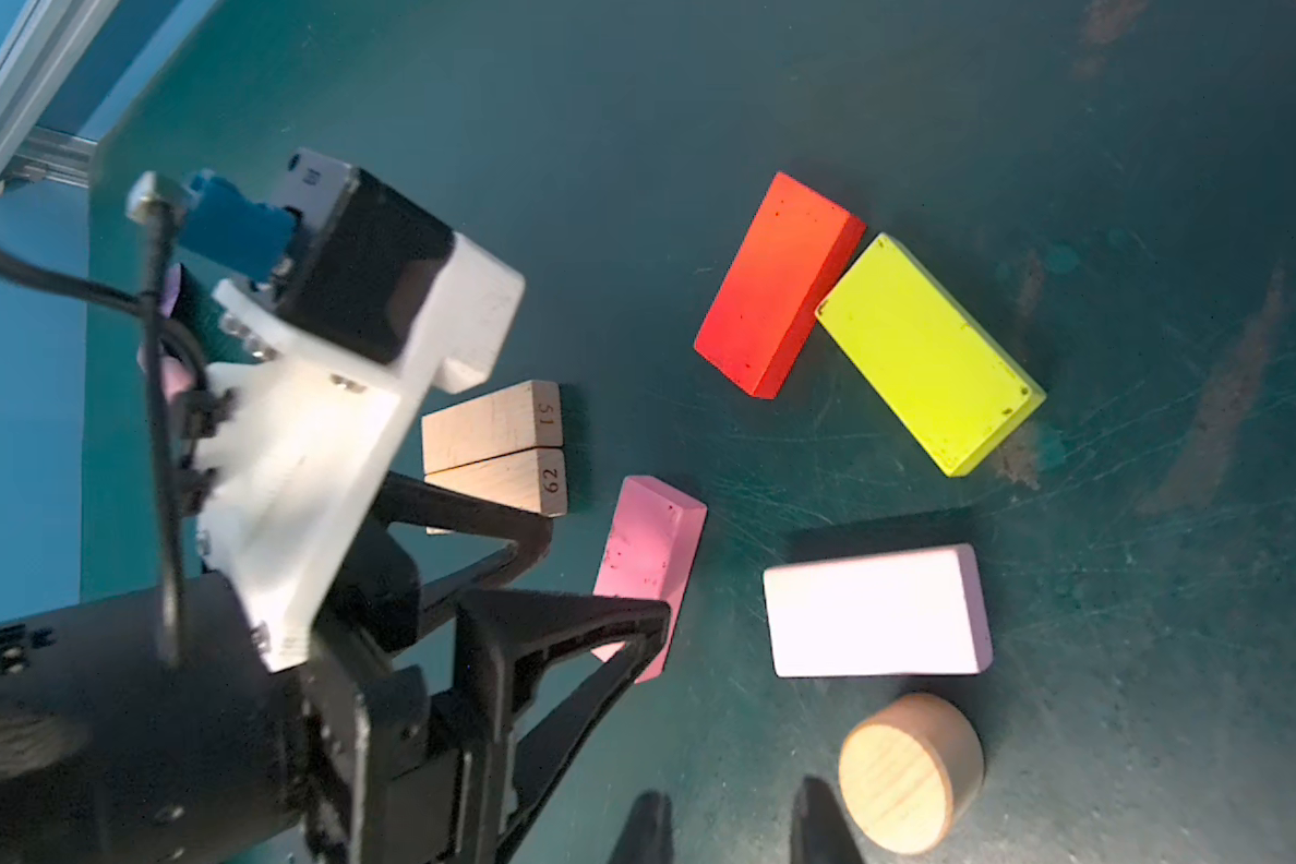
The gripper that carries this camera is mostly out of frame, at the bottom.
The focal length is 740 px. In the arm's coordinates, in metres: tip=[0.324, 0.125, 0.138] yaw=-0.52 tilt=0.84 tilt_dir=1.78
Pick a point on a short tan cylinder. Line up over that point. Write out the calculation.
Short tan cylinder: at (913, 753)
Spot straight below the gripper: (968, 668)
Offset right in the picture ~ -0.009 m
Offset up in the picture ~ -0.018 m
Picture right, in the arm's axes = (cos(yaw), sin(yaw)) = (cos(-0.52), sin(-0.52)) = (0.868, -0.497)
Picture up, in the arm's axes = (-sin(yaw), cos(yaw)) = (0.497, 0.868)
Move = offset right * picture right + offset up * picture up = -0.009 * (0.868, -0.497) + (-0.018) * (0.497, 0.868) = (-0.017, -0.011) m
Target = tip + move = (0.324, 0.125) + (-0.017, -0.011) = (0.307, 0.114) m
Length of the move = sqrt((-0.017)**2 + (-0.011)**2) = 0.02025 m
Lined up already (within 0.02 m)? 0.02025 >= 0.02, so no
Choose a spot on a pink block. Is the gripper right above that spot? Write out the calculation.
Pink block: at (658, 522)
Spot straight below the gripper: (968, 668)
Offset right in the picture ~ -0.102 m
Offset up in the picture ~ 0.033 m
Picture right, in the arm's axes = (cos(yaw), sin(yaw)) = (cos(-0.52), sin(-0.52)) = (0.868, -0.497)
Picture up, in the arm's axes = (-sin(yaw), cos(yaw)) = (0.497, 0.868)
Move = offset right * picture right + offset up * picture up = -0.102 * (0.868, -0.497) + 0.033 * (0.497, 0.868) = (-0.072, 0.079) m
Target = tip + move = (0.324, 0.125) + (-0.072, 0.079) = (0.252, 0.204) m
Length of the move = sqrt((-0.072)**2 + 0.079**2) = 0.107 m
Lined up (within 0.02 m)? 0.107 >= 0.02, so no
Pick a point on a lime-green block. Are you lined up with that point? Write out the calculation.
Lime-green block: at (920, 348)
Spot straight below the gripper: (968, 668)
Offset right in the picture ~ -0.008 m
Offset up in the picture ~ 0.077 m
Picture right, in the arm's axes = (cos(yaw), sin(yaw)) = (cos(-0.52), sin(-0.52)) = (0.868, -0.497)
Picture up, in the arm's axes = (-sin(yaw), cos(yaw)) = (0.497, 0.868)
Move = offset right * picture right + offset up * picture up = -0.008 * (0.868, -0.497) + 0.077 * (0.497, 0.868) = (0.031, 0.071) m
Target = tip + move = (0.324, 0.125) + (0.031, 0.071) = (0.355, 0.196) m
Length of the move = sqrt(0.031**2 + 0.071**2) = 0.077 m
Lined up (within 0.02 m)? 0.077 >= 0.02, so no
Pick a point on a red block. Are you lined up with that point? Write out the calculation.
Red block: at (804, 230)
Spot straight below the gripper: (968, 668)
Offset right in the picture ~ -0.042 m
Offset up in the picture ~ 0.114 m
Picture right, in the arm's axes = (cos(yaw), sin(yaw)) = (cos(-0.52), sin(-0.52)) = (0.868, -0.497)
Picture up, in the arm's axes = (-sin(yaw), cos(yaw)) = (0.497, 0.868)
Move = offset right * picture right + offset up * picture up = -0.042 * (0.868, -0.497) + 0.114 * (0.497, 0.868) = (0.020, 0.120) m
Target = tip + move = (0.324, 0.125) + (0.020, 0.120) = (0.344, 0.245) m
Length of the move = sqrt(0.020**2 + 0.120**2) = 0.122 m
Lined up (within 0.02 m)? 0.122 >= 0.02, so no
